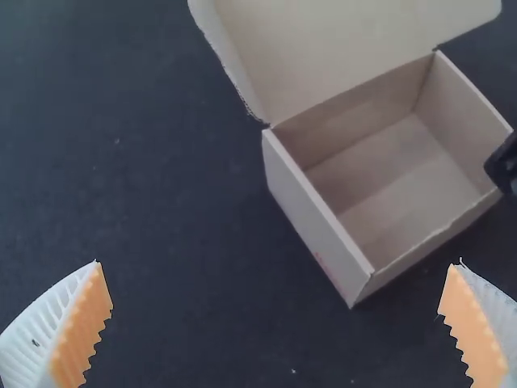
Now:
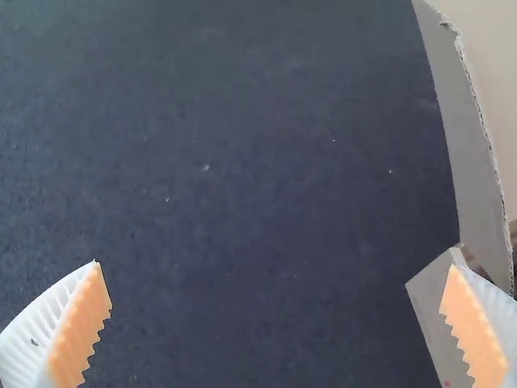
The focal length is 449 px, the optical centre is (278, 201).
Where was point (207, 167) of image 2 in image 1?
[118, 142]
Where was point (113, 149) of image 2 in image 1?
[54, 147]
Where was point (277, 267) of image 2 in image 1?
[173, 194]
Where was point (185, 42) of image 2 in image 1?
[94, 64]
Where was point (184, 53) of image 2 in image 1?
[95, 72]
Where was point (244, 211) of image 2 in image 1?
[146, 163]
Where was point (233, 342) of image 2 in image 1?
[149, 252]
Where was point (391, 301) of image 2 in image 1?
[261, 200]
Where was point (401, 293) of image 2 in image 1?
[268, 193]
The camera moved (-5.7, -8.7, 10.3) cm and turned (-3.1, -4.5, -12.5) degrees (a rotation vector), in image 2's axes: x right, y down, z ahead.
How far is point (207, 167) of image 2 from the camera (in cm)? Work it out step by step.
Match in image 1: (118, 142)
Lens distortion: too large to triangulate
Estimated depth ≈ 32.0 cm
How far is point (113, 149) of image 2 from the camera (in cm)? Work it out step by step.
Match in image 1: (54, 147)
Lens distortion: too large to triangulate
Estimated depth ≈ 32.6 cm
